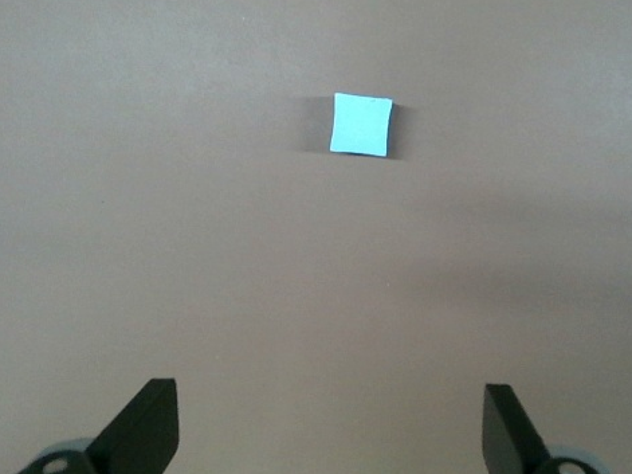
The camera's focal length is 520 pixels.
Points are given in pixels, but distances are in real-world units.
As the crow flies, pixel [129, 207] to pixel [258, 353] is 236 millimetres.
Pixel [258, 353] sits 663 millimetres from the camera.
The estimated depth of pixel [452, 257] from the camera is 614 millimetres.
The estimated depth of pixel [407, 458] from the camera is 674 millimetres.
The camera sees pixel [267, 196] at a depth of 620 millimetres.
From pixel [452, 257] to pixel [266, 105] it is 282 millimetres.
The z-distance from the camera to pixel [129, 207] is 639 millimetres.
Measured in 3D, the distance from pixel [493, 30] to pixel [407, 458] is 537 millimetres.
